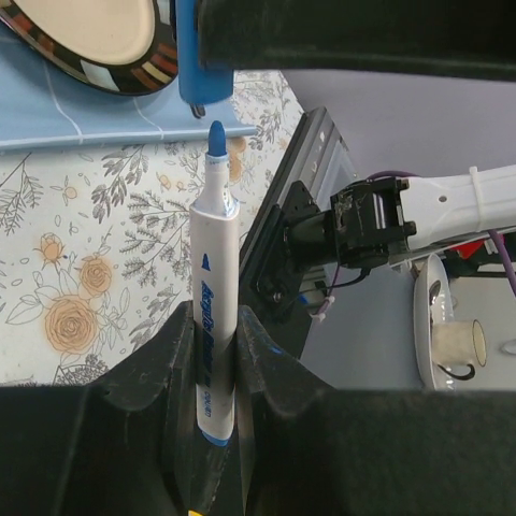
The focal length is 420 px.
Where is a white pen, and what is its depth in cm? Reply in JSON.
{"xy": [214, 212], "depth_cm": 9.8}
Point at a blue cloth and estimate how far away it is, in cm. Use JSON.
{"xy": [30, 106], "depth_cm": 29.6}
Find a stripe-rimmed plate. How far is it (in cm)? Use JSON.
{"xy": [114, 45], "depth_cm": 35.9}
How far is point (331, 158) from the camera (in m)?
0.682
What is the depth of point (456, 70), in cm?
9.3
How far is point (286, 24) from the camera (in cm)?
8.2
